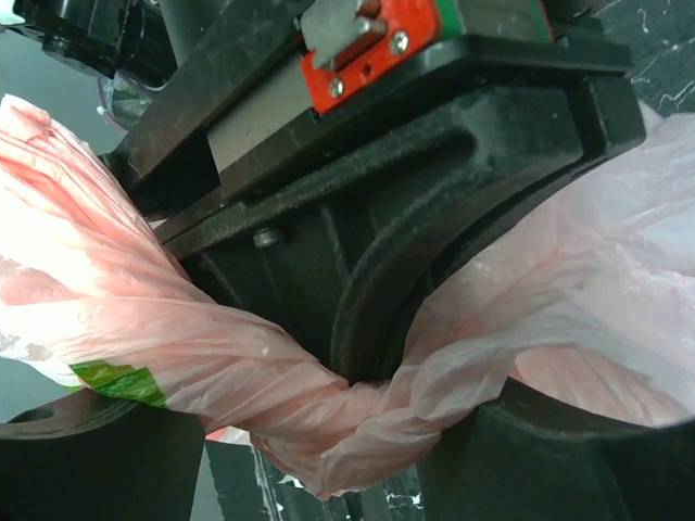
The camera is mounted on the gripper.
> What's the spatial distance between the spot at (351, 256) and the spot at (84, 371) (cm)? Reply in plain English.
It comes to 5.3cm.
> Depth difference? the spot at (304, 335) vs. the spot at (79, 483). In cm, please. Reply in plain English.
The spot at (304, 335) sits 4.1cm further back.
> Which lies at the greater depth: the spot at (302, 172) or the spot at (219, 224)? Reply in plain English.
The spot at (219, 224), by depth.
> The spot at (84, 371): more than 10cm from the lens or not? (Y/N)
N.
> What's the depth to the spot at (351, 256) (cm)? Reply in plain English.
Roughly 8.0cm from the viewpoint.
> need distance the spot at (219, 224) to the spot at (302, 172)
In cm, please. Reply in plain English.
Straight line: 2.9cm.
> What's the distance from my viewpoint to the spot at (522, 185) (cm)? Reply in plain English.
It's about 6.4cm away.
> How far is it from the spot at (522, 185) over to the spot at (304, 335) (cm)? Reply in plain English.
Looks like 5.5cm.
